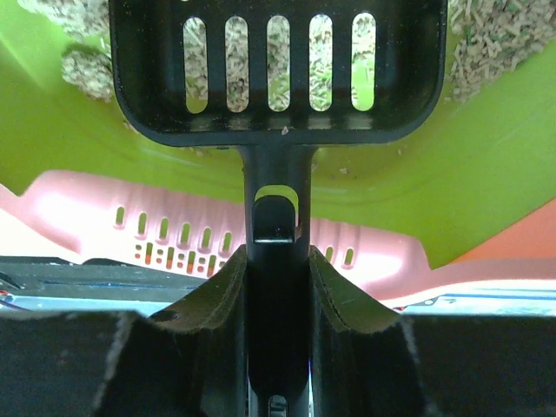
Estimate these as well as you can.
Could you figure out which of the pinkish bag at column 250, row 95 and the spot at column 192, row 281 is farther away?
No pinkish bag in this image
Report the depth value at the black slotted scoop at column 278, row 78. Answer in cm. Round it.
13 centimeters
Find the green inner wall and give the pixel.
column 486, row 165
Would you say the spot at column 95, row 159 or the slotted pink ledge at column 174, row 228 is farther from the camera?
The spot at column 95, row 159
